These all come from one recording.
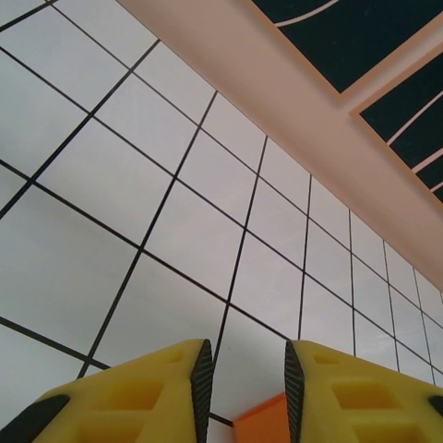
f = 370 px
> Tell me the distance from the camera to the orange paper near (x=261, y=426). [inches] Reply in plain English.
The distance between the lens and the orange paper near (x=261, y=426) is 12.2 inches.
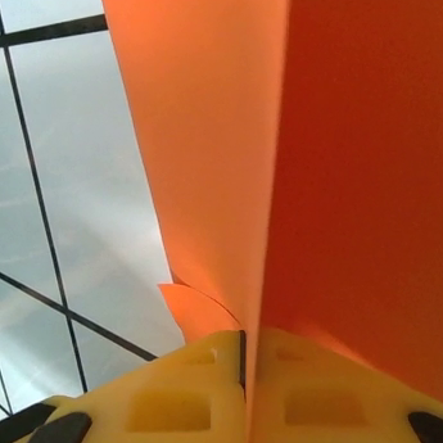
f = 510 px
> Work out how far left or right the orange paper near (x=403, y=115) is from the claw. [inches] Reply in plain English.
Taken left-right from the claw, the orange paper near (x=403, y=115) is located 0.9 inches right.
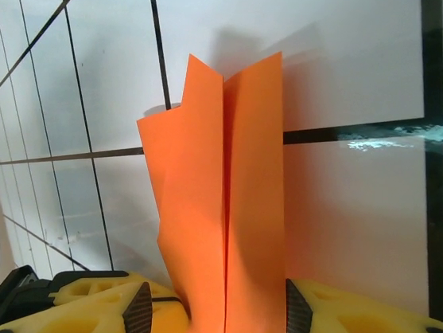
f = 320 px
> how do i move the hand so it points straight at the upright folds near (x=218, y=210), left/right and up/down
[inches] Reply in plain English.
Pointing the fingers straight at the upright folds near (x=218, y=210) calls for a shift of 0.0 inches right and 0.4 inches up.
